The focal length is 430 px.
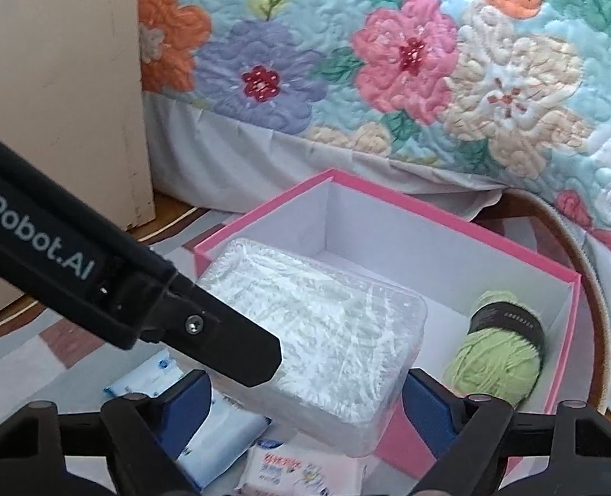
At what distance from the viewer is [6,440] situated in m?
0.062

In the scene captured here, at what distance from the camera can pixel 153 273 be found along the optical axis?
0.243 ft

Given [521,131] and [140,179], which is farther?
[140,179]

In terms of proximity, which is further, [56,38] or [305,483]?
[56,38]

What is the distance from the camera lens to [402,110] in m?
0.473

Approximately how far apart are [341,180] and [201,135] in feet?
0.666

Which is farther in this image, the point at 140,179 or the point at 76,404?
the point at 140,179

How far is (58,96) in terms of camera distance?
37.5cm

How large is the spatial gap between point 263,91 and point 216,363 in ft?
1.513

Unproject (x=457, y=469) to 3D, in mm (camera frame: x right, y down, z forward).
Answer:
(25, 36, 61)

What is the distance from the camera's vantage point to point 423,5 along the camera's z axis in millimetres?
399

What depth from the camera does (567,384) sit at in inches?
14.21

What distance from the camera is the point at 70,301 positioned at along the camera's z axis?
0.066 meters

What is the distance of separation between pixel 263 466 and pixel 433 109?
15.10 inches

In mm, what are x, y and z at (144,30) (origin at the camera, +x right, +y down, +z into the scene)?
(-206, -286, 479)

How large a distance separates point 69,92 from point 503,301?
1.583 ft

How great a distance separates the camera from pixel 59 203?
0.203ft
